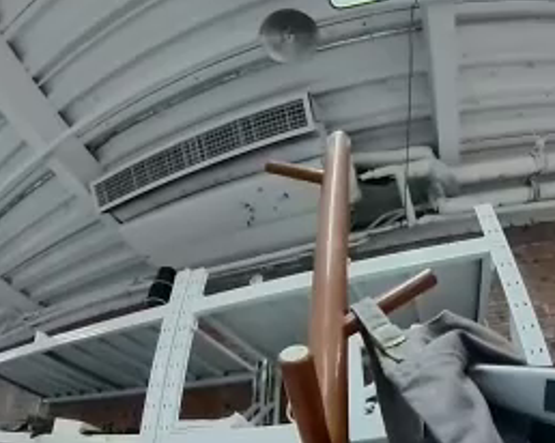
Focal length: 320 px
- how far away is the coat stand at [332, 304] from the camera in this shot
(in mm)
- around 258 mm
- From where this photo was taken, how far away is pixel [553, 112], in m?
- around 1.355 m
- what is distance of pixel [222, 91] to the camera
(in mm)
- around 1706 mm
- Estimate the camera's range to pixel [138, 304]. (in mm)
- around 2420 mm
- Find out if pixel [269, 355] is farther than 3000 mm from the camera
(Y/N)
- N
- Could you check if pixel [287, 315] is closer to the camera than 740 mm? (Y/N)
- N
